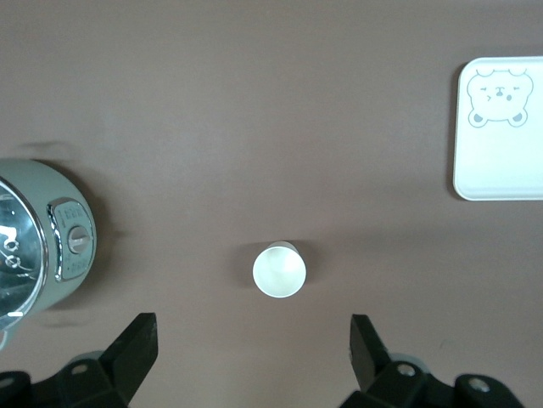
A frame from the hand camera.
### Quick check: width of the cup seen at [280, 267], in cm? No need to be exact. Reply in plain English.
A grasp on the cup seen at [280, 267] requires a jaw opening of about 7 cm.

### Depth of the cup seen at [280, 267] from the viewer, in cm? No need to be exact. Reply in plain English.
The cup seen at [280, 267] appears at a camera distance of 48 cm.

